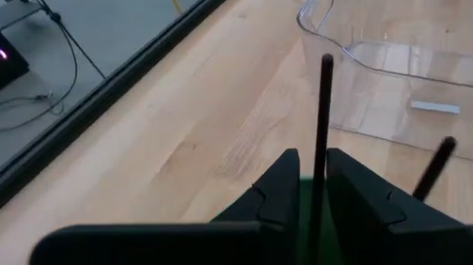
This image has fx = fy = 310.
(1) Determine the left-right offset of the thin dark brush handle at <436, 164> from the fingertips. (Unit: inches)
Solution: right 4.6in
(2) How far past the fingertips, in the pointing direction, is the thin dark brush handle at <436, 164>, in inches?
Solution: 4.7in
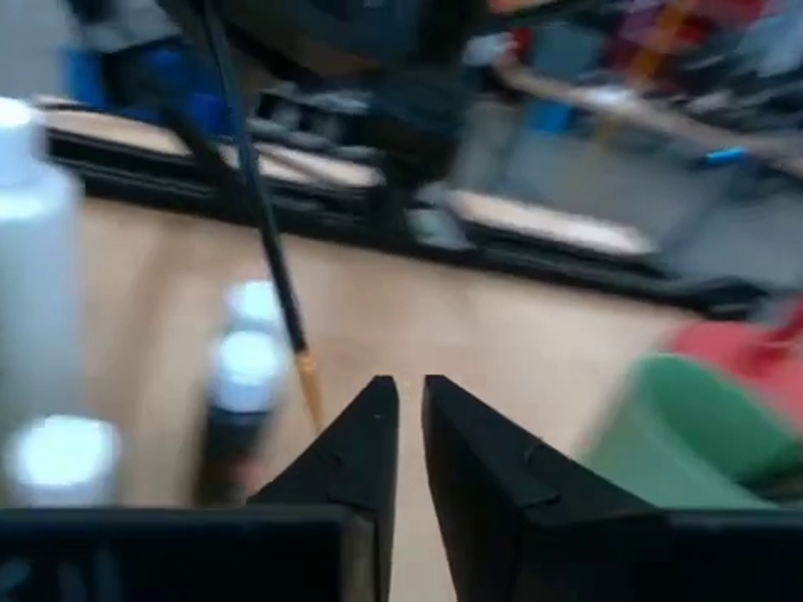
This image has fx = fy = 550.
(3) Determine the left-right offset of the green cup from the fingertips. (Unit: inches)
Solution: right 5.6in
(4) How far past the fingertips, in the pointing direction, is the green cup, in inches?
Solution: 4.9in
